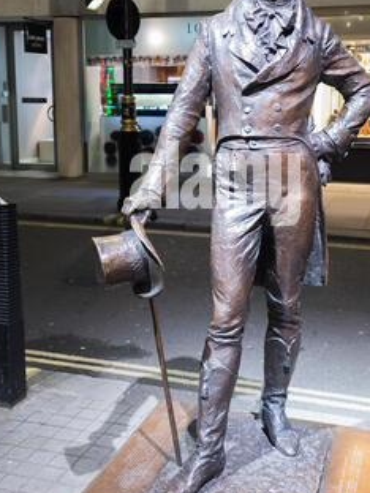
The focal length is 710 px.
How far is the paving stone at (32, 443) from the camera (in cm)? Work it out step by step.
Opposite edges: (21, 441), (46, 444)
Physical size ≈ 15.1 cm
Apparent size = sqrt((46 - 21)^2 + (444 - 441)^2) = 25 px
Distance = focal length * physical size / apparent size = 710 * 15.1 / 25 = 428.8 cm
